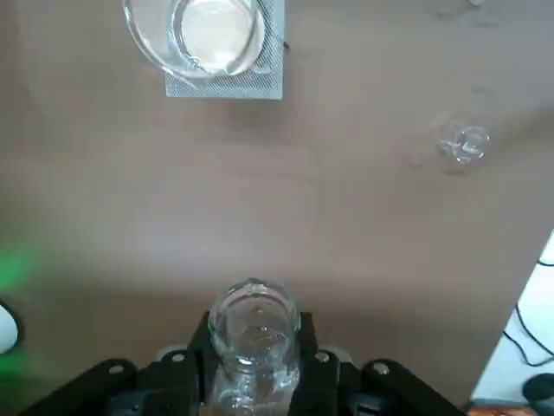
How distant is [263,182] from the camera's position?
0.54 metres

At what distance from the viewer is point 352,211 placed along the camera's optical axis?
55.6 cm

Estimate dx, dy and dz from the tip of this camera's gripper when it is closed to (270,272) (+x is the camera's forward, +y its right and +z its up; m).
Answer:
(0.443, -0.005, -0.058)

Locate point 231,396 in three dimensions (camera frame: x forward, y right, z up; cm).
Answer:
(13.0, -1.8, -7.3)

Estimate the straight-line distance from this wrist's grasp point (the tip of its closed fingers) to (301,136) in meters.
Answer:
0.39

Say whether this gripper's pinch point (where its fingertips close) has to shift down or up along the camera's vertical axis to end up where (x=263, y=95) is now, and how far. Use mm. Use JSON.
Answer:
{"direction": "up", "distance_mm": 177}

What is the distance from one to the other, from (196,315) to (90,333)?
0.21m

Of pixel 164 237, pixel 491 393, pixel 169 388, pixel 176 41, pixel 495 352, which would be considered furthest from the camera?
pixel 491 393

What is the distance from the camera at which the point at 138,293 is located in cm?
61.2

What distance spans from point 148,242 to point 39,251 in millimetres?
194

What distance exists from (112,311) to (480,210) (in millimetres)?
683

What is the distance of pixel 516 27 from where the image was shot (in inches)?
17.98

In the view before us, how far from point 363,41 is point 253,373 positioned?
1.525 ft

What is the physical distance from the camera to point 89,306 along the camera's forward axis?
62.2cm

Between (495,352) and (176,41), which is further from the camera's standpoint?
(495,352)

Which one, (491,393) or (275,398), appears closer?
(275,398)

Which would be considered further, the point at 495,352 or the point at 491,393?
the point at 491,393

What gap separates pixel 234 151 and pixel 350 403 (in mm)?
453

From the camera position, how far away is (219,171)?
0.53 m

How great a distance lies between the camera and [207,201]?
547 mm

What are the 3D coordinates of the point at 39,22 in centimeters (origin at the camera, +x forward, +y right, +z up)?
(44.9, -32.2, 25.2)

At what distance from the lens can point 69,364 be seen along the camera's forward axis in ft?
2.21

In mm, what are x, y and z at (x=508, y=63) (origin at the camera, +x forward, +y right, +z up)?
(473, 328, 207)

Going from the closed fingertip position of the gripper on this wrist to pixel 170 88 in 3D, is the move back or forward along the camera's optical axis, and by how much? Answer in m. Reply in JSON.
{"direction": "forward", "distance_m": 0.202}

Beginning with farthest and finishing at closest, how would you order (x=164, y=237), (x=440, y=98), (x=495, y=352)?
(x=495, y=352) → (x=164, y=237) → (x=440, y=98)

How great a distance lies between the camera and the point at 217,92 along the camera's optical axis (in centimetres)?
36.1

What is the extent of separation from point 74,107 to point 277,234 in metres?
0.36
